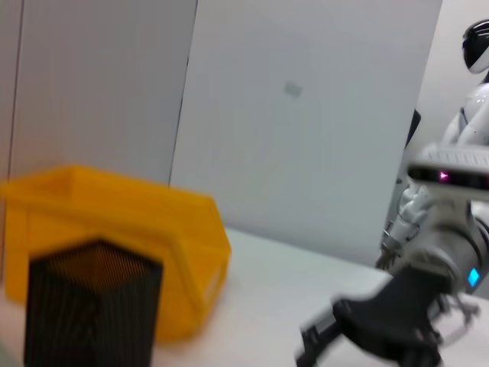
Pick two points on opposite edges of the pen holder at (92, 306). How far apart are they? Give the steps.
Real size ~ 9.5 cm
Edge pixels: (28, 302), (158, 308)
Apparent size = sqrt((158 - 28)**2 + (308 - 302)**2) = 130 px
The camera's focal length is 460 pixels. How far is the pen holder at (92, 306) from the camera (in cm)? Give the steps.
Depth = focal length * real size / apparent size = 460 * 9.5 / 130 = 33.6 cm
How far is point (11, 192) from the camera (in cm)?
44.8
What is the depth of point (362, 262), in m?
0.826
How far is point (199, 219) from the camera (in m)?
0.552
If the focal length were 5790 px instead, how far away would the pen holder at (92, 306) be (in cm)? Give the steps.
Depth = focal length * real size / apparent size = 5790 * 9.5 / 130 = 423.1 cm
